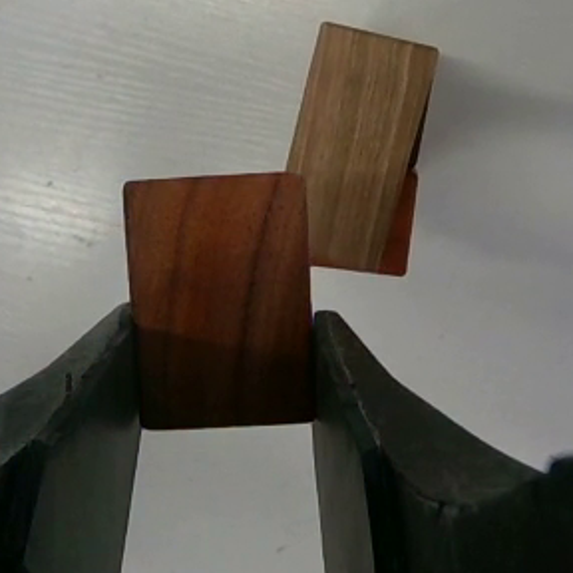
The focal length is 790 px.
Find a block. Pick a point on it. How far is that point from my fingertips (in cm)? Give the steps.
Where the fingertips would meet: at (229, 328), depth: about 14.9 cm
Block: at (215, 245), depth: about 12.8 cm
Forward = object depth - fingertip depth = 12.8 - 14.9 = -2.1 cm
Right of the fingertips: about -0.1 cm
Down from the fingertips: about -1.6 cm
Straight-line distance = sqrt(forward^2 + right^2 + down^2) = sqrt((-2.1)^2 + (-0.1)^2 + (-1.6)^2) = 2.6 cm
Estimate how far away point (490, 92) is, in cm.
31.7
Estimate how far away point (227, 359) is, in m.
0.132
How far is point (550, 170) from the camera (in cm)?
32.0
